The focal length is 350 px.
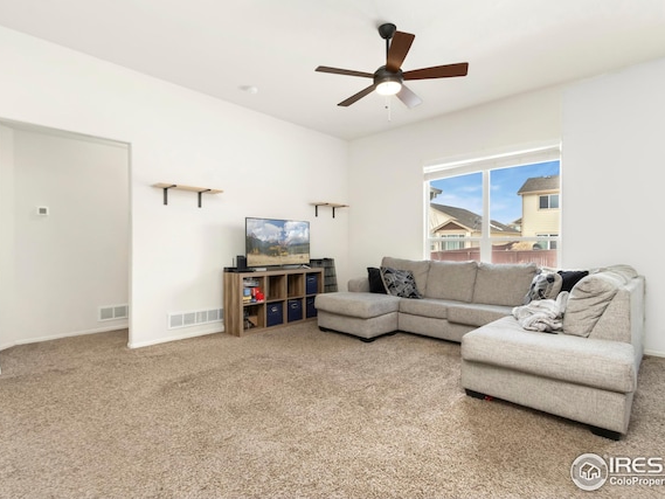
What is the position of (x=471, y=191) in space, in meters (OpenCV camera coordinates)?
(1.91, -0.80, 4.81)

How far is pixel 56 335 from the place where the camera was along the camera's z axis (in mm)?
4254

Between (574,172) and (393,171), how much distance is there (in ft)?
7.97

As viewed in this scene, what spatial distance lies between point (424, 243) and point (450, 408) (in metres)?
3.16

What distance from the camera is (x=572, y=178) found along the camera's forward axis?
12.4ft

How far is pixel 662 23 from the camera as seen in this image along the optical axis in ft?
9.06

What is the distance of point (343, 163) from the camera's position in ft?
19.9

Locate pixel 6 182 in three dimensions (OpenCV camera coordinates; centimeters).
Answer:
(-350, -72, 388)

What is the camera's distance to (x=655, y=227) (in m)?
3.31

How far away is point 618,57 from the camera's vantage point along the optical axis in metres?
3.29

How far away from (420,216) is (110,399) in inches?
166

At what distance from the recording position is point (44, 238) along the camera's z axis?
165 inches

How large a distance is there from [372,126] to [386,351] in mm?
3403

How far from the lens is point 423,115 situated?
485cm

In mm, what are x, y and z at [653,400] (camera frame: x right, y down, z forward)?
(2194, 1029, 2365)

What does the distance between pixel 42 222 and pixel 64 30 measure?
2.20m

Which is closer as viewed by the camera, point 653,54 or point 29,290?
point 653,54

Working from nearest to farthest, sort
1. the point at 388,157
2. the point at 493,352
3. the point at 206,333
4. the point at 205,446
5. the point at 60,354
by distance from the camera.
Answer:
the point at 205,446, the point at 493,352, the point at 60,354, the point at 206,333, the point at 388,157

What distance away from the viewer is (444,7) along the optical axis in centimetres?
263

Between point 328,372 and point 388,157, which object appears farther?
point 388,157

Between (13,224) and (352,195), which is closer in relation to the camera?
(13,224)

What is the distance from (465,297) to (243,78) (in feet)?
11.7

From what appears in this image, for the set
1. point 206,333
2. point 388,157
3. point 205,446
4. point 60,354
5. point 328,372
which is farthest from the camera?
point 388,157
